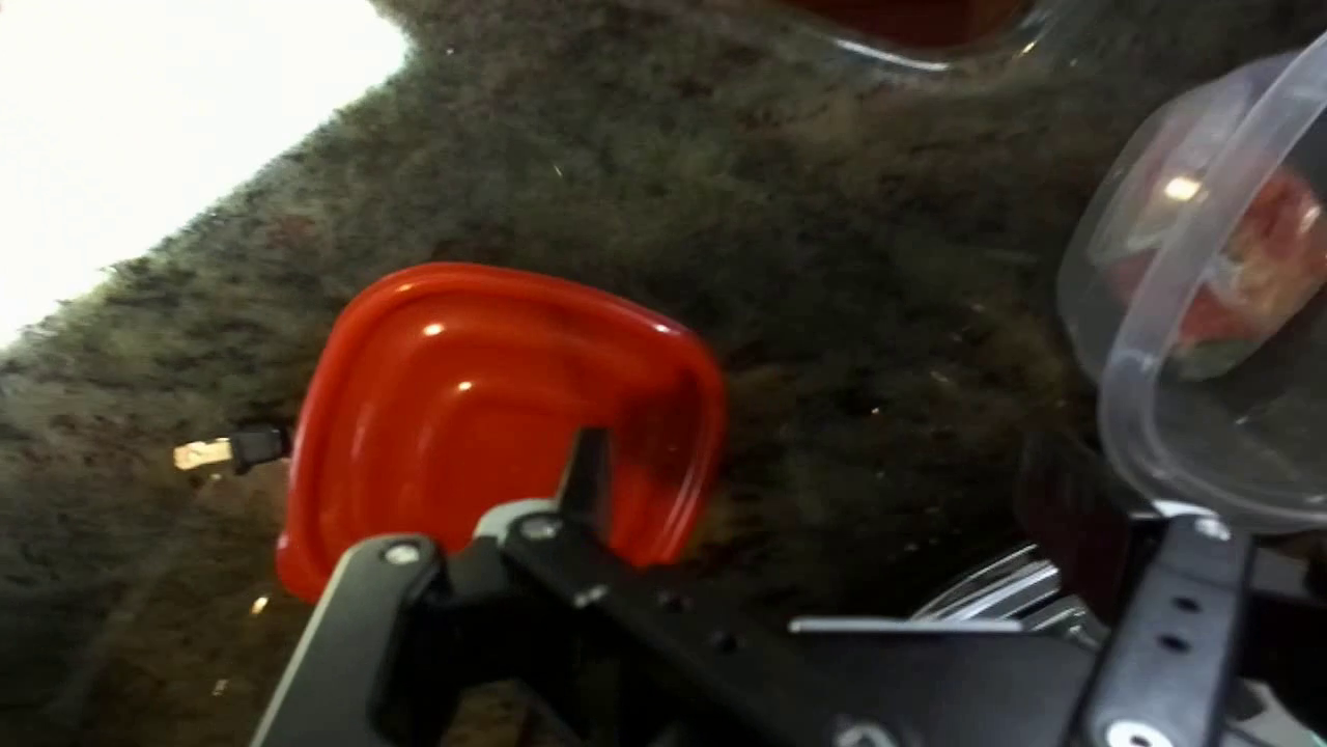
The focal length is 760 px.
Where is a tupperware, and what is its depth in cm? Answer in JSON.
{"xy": [1136, 393], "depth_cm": 23.7}
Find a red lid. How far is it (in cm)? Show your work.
Pixel: (446, 404)
Edge pixels: (232, 447), (726, 394)
Apparent size = √((726 - 232)² + (447 - 394)²) = 497 px
Real size ≈ 18.1 cm
Distance = focal length × real size / apparent size = 760 × 18.1 / 497 = 27.7 cm
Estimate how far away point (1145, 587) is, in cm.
9.4
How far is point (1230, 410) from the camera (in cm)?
33.2
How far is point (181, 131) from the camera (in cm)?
24.4
